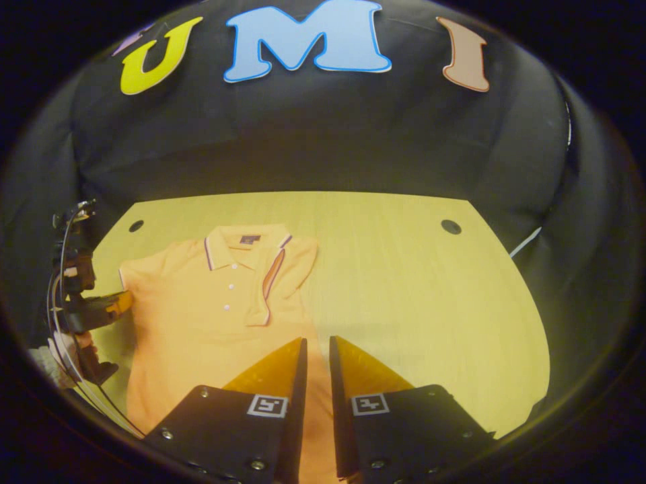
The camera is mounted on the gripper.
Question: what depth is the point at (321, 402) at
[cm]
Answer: 19.4cm

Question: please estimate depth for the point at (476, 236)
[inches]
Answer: 17.7in

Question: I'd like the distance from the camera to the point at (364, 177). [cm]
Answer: 55.7cm

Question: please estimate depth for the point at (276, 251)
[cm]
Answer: 38.8cm

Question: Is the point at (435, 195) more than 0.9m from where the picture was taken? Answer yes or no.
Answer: No

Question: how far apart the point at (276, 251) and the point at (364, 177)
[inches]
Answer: 13.4in

